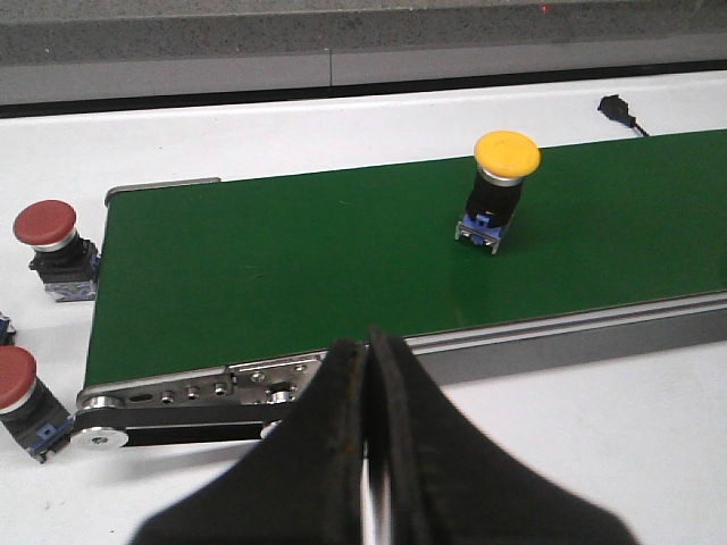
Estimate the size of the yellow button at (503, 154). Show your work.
Real size ≈ 3.6 cm
Opposite edges: (475, 154), (540, 154)
Size in the image = 540 − 475 = 65 px
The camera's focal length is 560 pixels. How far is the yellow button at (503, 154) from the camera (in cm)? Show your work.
Depth = focal length × real size / size in the image = 560 × 3.6 / 65 = 31.0 cm
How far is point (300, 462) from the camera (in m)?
0.070
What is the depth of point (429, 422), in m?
0.081
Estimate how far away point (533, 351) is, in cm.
37.0
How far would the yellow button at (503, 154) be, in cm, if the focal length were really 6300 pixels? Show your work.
Depth = focal length × real size / size in the image = 6300 × 3.6 / 65 = 348.9 cm
